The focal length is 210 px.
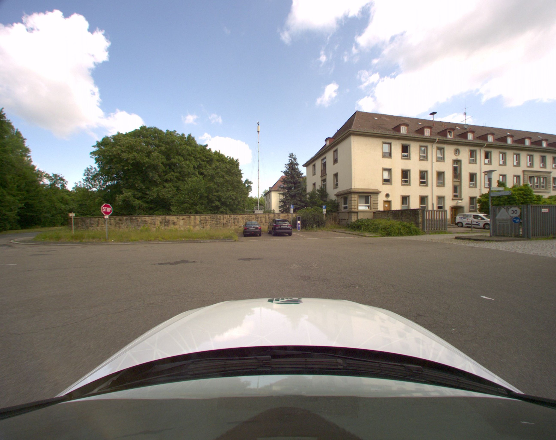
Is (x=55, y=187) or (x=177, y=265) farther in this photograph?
(x=55, y=187)

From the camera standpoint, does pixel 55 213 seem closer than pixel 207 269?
No

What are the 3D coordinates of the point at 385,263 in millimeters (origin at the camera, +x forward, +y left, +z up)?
(6912, -3445, -1447)

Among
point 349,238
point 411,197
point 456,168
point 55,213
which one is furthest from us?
point 55,213

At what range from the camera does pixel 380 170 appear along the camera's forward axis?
1066 inches

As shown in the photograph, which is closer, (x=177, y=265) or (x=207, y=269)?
(x=207, y=269)

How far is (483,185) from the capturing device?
3084 cm

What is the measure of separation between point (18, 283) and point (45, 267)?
216 cm

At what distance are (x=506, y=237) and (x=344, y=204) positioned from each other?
1684 centimetres

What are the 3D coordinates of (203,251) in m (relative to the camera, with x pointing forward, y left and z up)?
(9.71, 3.66, -1.49)

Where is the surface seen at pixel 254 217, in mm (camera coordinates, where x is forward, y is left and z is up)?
(26665, 3528, 208)

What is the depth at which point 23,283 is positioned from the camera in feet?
16.2

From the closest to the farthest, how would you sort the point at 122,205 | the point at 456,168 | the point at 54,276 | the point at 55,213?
1. the point at 54,276
2. the point at 456,168
3. the point at 122,205
4. the point at 55,213

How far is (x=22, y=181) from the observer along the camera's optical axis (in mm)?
47378

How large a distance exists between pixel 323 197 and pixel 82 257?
27.7m

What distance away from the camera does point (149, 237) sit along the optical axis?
53.9ft

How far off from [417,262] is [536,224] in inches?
522

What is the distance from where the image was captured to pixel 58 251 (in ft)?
37.1

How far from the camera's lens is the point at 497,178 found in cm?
3166

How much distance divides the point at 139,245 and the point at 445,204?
36.5m

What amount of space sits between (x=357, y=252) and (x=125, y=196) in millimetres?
37816

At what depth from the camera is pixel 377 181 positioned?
2697 cm

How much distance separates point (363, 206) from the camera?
1073 inches
